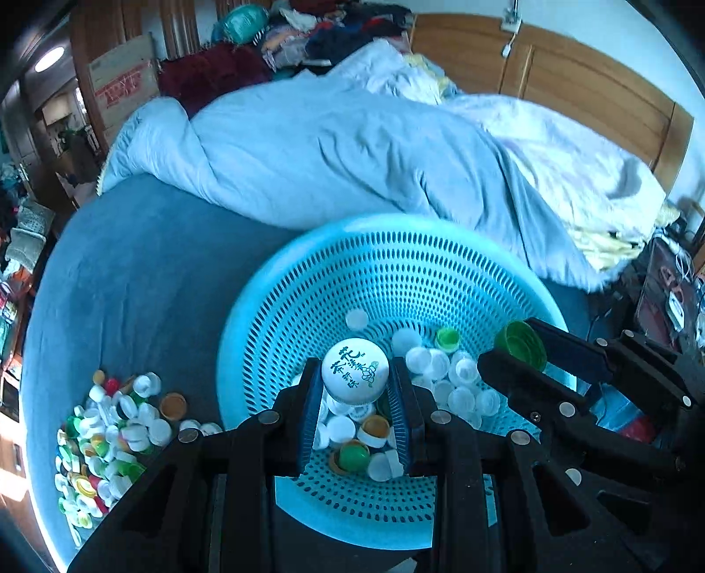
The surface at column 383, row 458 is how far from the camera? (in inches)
9.7 inches
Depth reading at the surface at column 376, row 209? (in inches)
18.5 inches
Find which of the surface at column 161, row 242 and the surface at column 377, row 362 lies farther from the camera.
the surface at column 161, row 242
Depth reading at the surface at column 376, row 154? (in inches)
18.2 inches
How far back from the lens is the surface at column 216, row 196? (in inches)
19.7 inches
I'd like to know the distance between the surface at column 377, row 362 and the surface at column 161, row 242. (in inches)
24.1 inches
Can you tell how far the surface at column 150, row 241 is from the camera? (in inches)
19.9 inches
